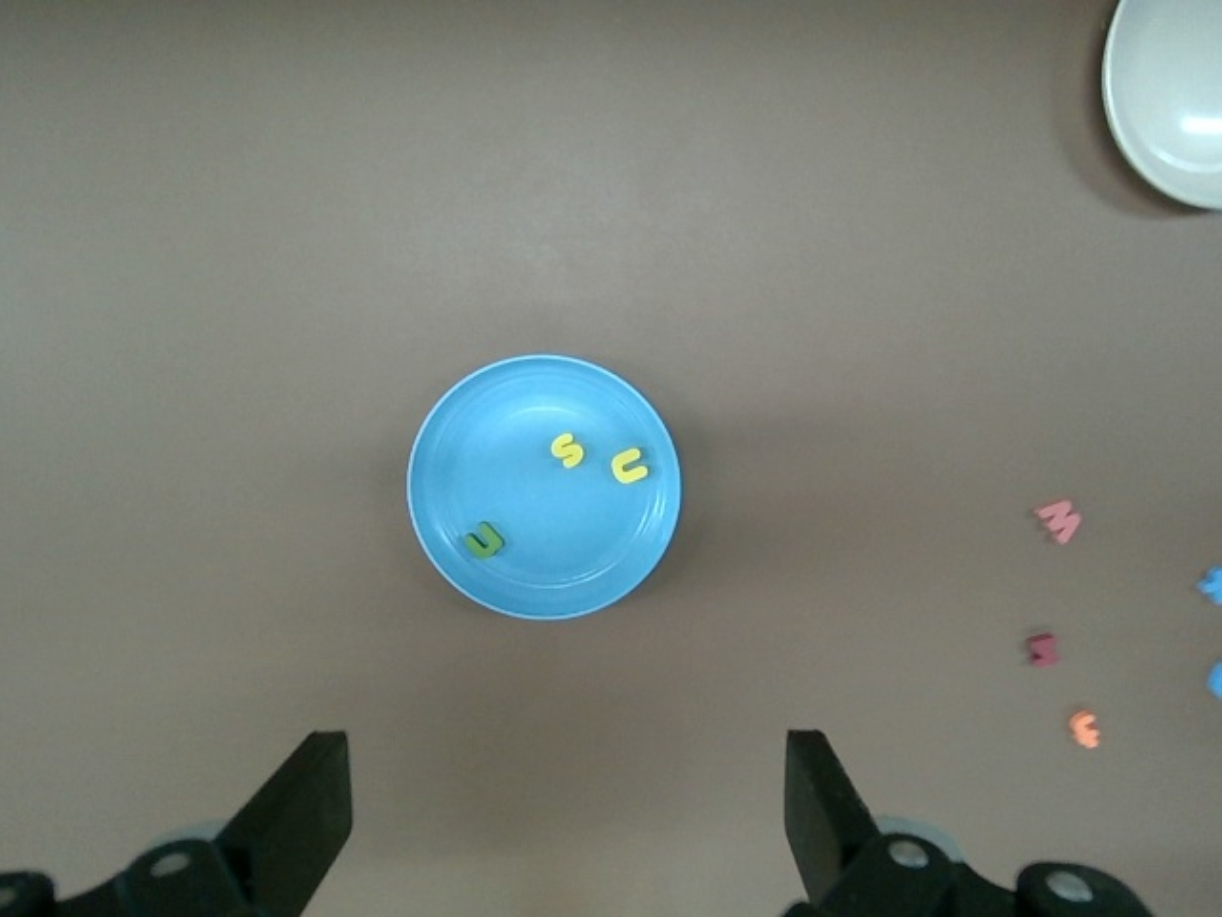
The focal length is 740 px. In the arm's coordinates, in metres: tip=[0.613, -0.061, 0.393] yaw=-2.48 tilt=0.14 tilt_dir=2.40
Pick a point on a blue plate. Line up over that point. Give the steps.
Blue plate: at (545, 409)
Where the gripper would land: (589, 429)
Gap right in the image ≈ -0.032 m
Gap up in the image ≈ 0.016 m
Image right, in the arm's axes = (cos(yaw), sin(yaw)) = (cos(-2.48), sin(-2.48)) = (-0.789, -0.614)
Image up, in the arm's axes = (-sin(yaw), cos(yaw)) = (0.614, -0.789)
Move = gap right · image right + gap up · image up = -0.032 · (-0.789, -0.614) + 0.016 · (0.614, -0.789) = (0.035, 0.007) m
New position = tip + move = (0.613, -0.061) + (0.035, 0.007) = (0.648, -0.054) m
Length of the move = √(0.035² + 0.007²) = 0.036 m
Lined up before moving (within 0.02 m)? 0.036 ≥ 0.02, so no
